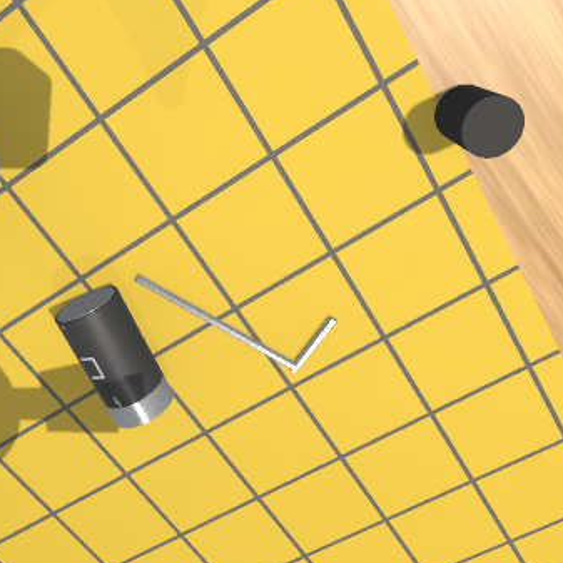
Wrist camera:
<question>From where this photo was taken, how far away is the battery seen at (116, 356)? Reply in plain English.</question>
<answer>About 228 millimeters from the camera.</answer>
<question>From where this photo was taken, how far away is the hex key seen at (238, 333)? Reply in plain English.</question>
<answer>About 253 millimeters from the camera.</answer>
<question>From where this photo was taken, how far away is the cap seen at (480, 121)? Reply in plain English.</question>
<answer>About 201 millimeters from the camera.</answer>
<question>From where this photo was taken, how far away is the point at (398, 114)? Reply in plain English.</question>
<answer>About 227 millimeters from the camera.</answer>
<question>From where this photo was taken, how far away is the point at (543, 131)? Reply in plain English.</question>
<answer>About 235 millimeters from the camera.</answer>
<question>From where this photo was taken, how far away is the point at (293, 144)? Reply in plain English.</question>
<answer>About 229 millimeters from the camera.</answer>
